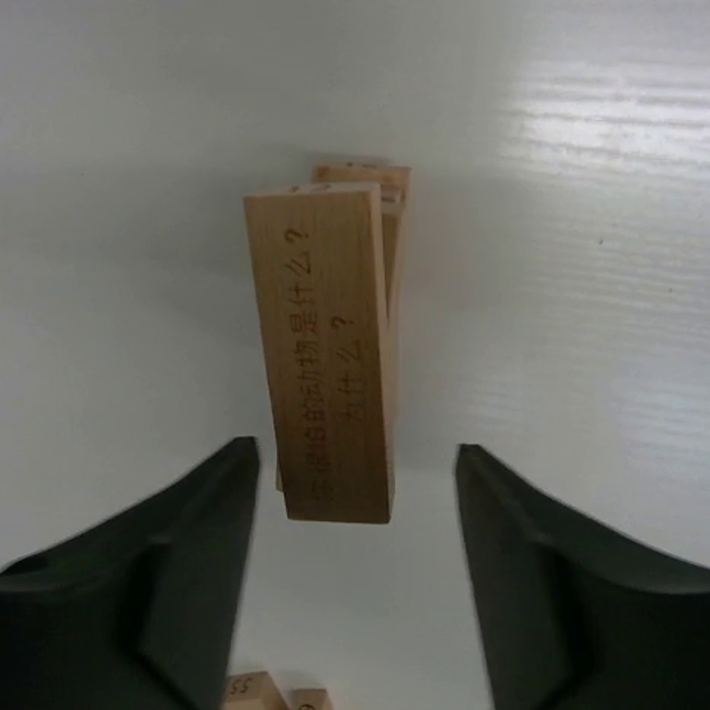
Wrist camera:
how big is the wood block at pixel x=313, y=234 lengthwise 75 mm
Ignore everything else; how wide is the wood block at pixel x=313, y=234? 25 mm
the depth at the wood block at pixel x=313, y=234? 114 mm
